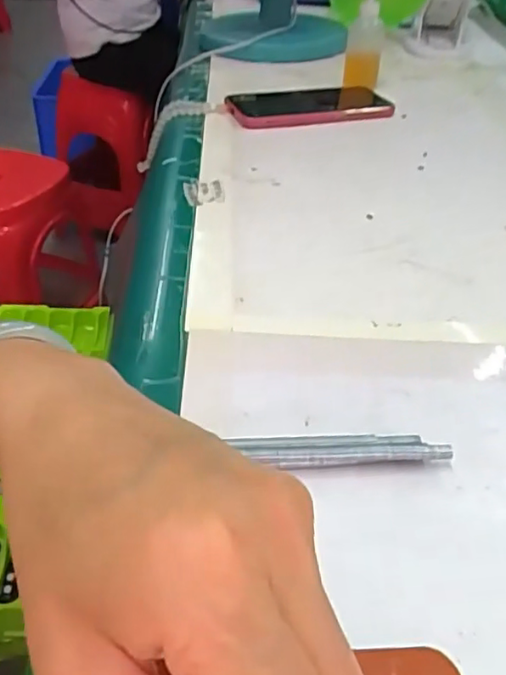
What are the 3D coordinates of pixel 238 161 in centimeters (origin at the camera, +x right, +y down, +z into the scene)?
(-1.3, -15.2, 51.6)

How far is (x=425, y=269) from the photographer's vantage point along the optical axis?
406 mm

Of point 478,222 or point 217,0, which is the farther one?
point 217,0

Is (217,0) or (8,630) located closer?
(8,630)

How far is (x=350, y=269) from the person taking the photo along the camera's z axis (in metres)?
0.396

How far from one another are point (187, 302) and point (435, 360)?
0.452ft

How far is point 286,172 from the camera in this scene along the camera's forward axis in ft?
1.672

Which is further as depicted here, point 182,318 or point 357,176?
point 357,176

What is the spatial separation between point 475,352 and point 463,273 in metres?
0.078

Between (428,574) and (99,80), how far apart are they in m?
1.686

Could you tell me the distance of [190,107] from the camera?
24.12 inches

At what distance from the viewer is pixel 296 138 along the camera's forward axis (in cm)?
57.5

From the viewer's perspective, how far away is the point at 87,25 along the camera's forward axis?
153.9 cm

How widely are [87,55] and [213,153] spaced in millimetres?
1321

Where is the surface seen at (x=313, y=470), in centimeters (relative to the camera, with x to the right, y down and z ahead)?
(2.4, 5.4, 26.3)

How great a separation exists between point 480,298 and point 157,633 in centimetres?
31.5

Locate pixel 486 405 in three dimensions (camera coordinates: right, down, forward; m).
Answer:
(0.109, 0.031, 0.307)

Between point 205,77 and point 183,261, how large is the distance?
405mm

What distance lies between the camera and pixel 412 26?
888 mm

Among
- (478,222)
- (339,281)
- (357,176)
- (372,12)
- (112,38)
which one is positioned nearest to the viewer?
(339,281)

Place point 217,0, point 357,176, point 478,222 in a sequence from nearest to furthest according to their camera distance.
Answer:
point 478,222 < point 357,176 < point 217,0

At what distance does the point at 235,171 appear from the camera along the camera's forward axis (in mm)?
502

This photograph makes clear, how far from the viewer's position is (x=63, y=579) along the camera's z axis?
0.130 m
